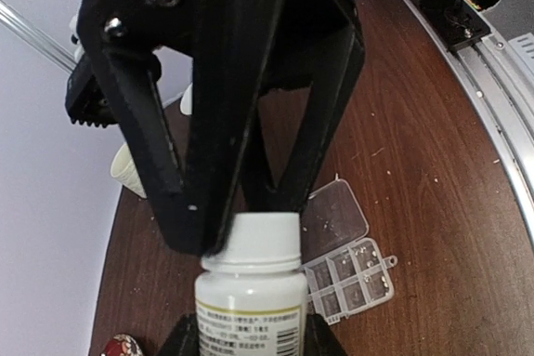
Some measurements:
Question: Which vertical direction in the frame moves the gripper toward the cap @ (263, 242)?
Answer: up

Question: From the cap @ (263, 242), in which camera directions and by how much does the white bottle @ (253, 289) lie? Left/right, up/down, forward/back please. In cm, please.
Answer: left by 0.3, then down by 1.1, then back by 0.4

